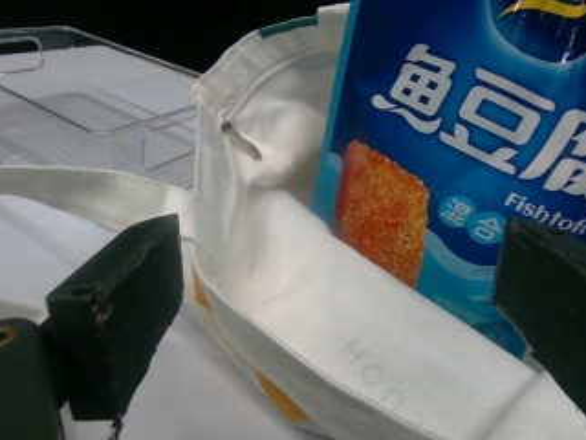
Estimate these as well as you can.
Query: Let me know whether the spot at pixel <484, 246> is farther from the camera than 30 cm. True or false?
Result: false
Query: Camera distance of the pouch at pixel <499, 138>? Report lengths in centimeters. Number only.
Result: 17.4
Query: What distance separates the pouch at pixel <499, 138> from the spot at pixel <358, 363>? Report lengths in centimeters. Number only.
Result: 11.6
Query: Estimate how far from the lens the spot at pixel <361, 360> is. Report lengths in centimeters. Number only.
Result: 16.5
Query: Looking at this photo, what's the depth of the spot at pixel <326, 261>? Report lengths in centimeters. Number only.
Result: 19.0
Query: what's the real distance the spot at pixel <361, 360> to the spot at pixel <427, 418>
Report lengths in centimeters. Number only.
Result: 3.3
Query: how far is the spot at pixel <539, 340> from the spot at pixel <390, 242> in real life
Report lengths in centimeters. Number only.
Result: 13.6
